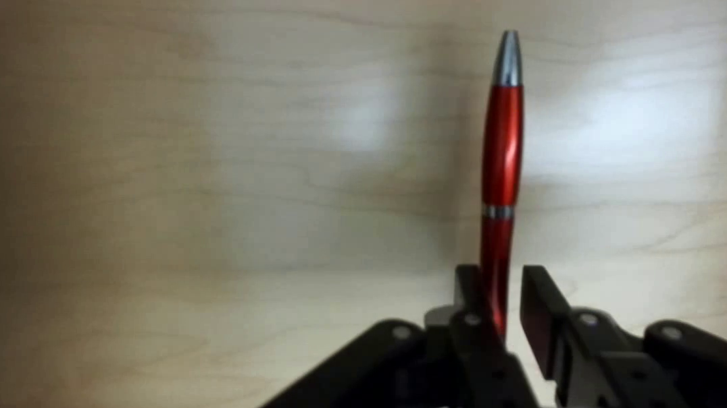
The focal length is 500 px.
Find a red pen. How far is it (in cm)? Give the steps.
Location: (503, 130)
Edge pixels: (481, 184), (518, 186)
Apparent size = sqrt((518 - 481)^2 + (186 - 184)^2) = 37 px
Physical size: about 1.1 cm
Depth = focal length * physical size / apparent size = 500 * 1.1 / 37 = 14.9 cm
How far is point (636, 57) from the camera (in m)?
0.169
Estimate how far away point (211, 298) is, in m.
0.200
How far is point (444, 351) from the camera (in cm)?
12.2
